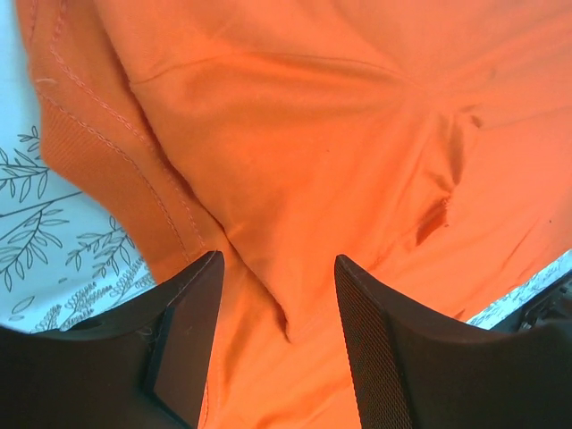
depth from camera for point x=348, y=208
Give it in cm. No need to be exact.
Depth: 20 cm.
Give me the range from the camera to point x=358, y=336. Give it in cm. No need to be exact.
Somewhere near 10 cm.
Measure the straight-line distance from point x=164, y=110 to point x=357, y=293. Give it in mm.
They're about 88 mm apart.
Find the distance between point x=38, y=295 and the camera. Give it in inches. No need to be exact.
Somewhere near 5 in.
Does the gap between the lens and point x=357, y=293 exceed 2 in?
Yes.
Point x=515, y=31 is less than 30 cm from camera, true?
Yes.
